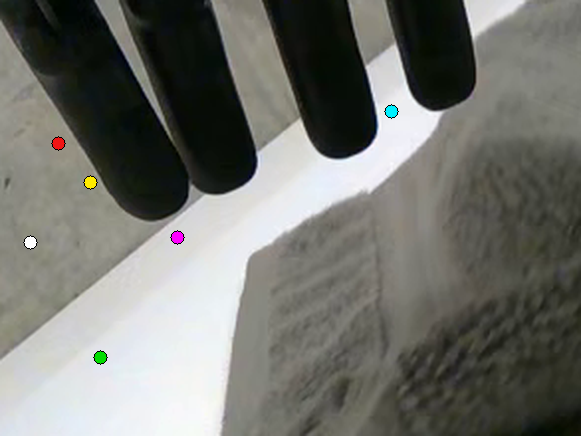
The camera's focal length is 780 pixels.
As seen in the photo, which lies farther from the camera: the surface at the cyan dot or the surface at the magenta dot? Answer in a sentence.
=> The surface at the magenta dot is deeper.
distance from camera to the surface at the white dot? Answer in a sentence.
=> Its depth is about 24.6 in.
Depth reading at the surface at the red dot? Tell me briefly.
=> Roughly 24.6 in from the viewpoint.
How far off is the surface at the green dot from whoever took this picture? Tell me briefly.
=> 17.9 in from the camera.
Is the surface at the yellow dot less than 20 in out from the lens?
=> no
